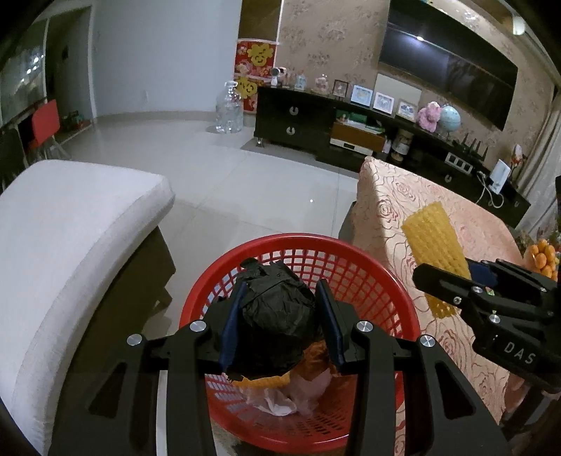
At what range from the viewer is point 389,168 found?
1.812 feet

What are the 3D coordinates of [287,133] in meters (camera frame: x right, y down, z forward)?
(0.043, -0.644, 1.298)

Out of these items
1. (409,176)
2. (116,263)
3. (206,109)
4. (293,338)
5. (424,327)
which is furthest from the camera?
(206,109)

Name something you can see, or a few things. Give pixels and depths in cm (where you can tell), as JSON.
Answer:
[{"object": "round red plastic lattice basket", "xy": [368, 277], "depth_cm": 21.8}, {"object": "white cushioned bench", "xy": [70, 225]}]

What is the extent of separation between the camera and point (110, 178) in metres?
0.32

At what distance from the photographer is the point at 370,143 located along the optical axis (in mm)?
1239

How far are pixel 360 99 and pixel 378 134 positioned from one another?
255 mm

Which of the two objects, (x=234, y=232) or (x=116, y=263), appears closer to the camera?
(x=116, y=263)

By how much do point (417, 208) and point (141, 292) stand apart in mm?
641

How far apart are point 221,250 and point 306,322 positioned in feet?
2.38

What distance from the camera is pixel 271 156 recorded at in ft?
4.40

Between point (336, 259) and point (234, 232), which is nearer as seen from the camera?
point (336, 259)

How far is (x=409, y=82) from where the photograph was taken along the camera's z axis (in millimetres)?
1119

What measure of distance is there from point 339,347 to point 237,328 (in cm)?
4.5

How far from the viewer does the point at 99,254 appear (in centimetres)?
22.9

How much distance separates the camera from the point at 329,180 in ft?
4.03

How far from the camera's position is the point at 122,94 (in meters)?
1.69

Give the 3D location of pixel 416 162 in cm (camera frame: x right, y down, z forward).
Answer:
(88.5, -46.2, 115.6)
